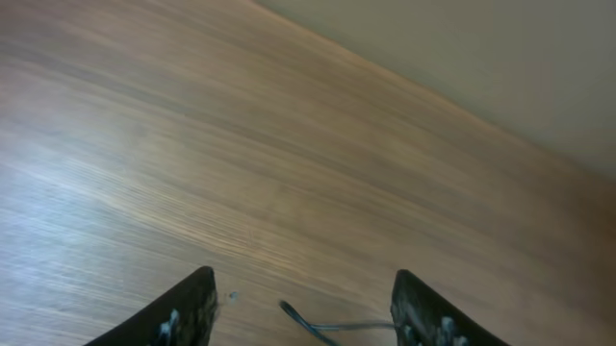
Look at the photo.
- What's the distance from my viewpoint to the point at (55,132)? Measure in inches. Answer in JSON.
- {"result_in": 12.7}
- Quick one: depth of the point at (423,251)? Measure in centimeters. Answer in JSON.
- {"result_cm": 40.7}
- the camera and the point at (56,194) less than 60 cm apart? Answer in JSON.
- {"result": true}
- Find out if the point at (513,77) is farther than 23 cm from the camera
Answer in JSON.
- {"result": true}
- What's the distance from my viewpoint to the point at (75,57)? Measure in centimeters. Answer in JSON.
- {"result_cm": 36.4}
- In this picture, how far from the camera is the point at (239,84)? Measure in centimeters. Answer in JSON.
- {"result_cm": 42.4}
